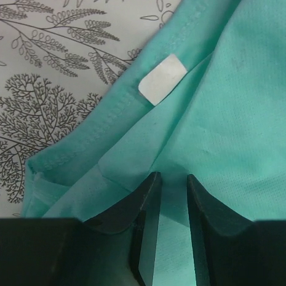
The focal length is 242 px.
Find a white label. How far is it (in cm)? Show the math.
Location: (162, 80)
Edges: (145, 96), (181, 62)
Size in the image = √((181 − 145)² + (96 − 62)²) = 50 px
Real size ≈ 2.7 cm
Depth = focal length × real size / size in the image = 242 × 2.7 / 50 = 13.1 cm
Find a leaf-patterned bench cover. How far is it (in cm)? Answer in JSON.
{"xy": [38, 74], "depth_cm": 12.6}
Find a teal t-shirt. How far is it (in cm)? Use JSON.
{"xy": [271, 123], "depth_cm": 15.3}
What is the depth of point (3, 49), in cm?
12.0
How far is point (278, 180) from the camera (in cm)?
16.4
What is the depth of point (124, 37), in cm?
12.6
